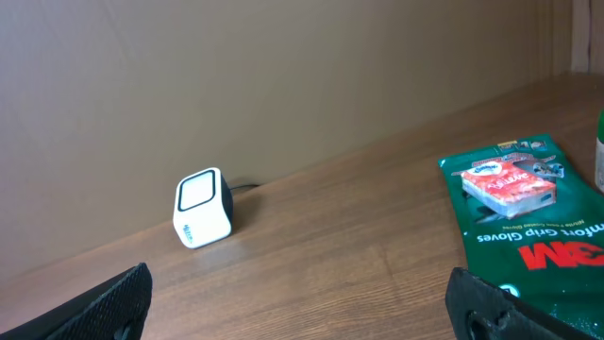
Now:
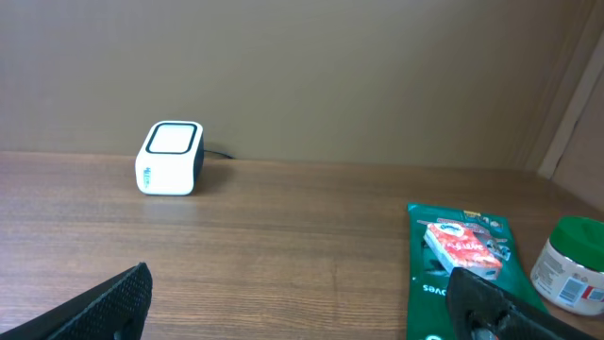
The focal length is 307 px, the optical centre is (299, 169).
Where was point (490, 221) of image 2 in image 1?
[530, 144]
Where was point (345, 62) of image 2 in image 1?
[323, 53]
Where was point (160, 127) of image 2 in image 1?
[184, 184]
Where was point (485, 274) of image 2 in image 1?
[540, 201]
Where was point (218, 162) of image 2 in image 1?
[247, 194]
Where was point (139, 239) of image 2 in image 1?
[199, 292]
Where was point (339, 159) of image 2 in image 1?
[357, 144]
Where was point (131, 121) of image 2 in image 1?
[160, 189]
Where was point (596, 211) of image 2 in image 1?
out of view
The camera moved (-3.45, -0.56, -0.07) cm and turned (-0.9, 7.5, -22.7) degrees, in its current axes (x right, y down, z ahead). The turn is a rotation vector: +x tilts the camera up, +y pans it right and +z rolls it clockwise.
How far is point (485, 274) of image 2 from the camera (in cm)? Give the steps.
In image 1: (540, 201)
Lens distortion: small
Without the rotation = (540, 201) rotated by (0.9, -7.5, 22.7) degrees = (454, 269)
Shift in x = 454 - 485 = -31 px
Pixels from centre = 454 - 299 = 155 px
Depth = (focal length * move right - pixels from centre * move ahead) / shift = (307 * (-3.45) - 155 * (-0.07)) / (-31) = (-1059.15 - (-10.85)) / (-31) = -1048.3 / (-31) = 33.8 cm
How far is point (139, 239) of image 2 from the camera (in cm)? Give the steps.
In image 1: (199, 292)
Lens distortion: small
Without the rotation = (199, 292) rotated by (0.9, -7.5, 22.7) degrees = (112, 235)
Shift in x = 112 - 139 = -27 px
Pixels from centre = 112 - 299 = -187 px
Depth = (focal length * move right - pixels from centre * move ahead) / shift = (307 * (-3.45) - (-187) * (-0.07)) / (-27) = (-1059.15 - 13.09) / (-27) = -1072.24 / (-27) = 39.7 cm
